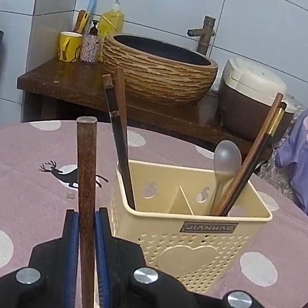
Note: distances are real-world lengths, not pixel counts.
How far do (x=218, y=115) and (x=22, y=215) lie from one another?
0.740 metres

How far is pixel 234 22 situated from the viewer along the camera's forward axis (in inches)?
44.35

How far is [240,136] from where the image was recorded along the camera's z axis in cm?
85.5

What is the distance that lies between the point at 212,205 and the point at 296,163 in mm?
631

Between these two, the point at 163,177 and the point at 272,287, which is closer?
the point at 163,177

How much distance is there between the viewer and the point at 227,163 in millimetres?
303

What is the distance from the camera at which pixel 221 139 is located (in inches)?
33.63

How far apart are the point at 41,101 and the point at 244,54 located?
0.838 m

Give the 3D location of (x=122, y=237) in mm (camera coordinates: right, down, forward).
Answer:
(-23, 65, 230)

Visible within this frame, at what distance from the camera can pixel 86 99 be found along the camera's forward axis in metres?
0.827

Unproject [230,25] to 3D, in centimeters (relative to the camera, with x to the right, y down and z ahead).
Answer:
(33.5, -51.4, 113.7)

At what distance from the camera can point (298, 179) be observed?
84.7 centimetres

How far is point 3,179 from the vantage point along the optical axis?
0.417m

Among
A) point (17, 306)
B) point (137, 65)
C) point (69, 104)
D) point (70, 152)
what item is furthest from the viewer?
point (69, 104)

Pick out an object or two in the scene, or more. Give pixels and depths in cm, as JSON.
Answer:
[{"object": "cream perforated utensil holder", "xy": [189, 234], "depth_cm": 24.1}, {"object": "woven basin", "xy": [160, 66], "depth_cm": 80.5}, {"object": "brown chopstick", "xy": [86, 165], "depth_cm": 10.5}]

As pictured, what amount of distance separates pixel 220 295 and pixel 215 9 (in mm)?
1081

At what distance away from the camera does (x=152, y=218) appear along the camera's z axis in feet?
0.723

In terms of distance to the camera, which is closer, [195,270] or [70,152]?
[195,270]
